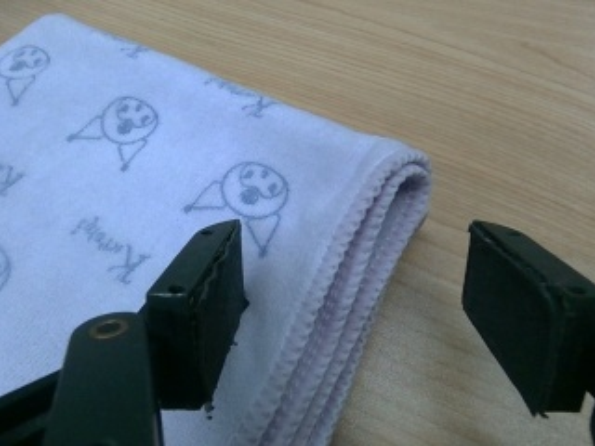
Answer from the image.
### Give the depth of the spot at 194,77 relative to the camera. [mm]
Around 135 millimeters.

### Which is the more distant of the spot at 365,212 and the spot at 558,36?
The spot at 558,36.

### How far does the camera sit from the spot at 185,201 in mm?
Around 117 millimeters.

### Distance of the spot at 203,337 from the lens in mm?
Around 67 millimeters.

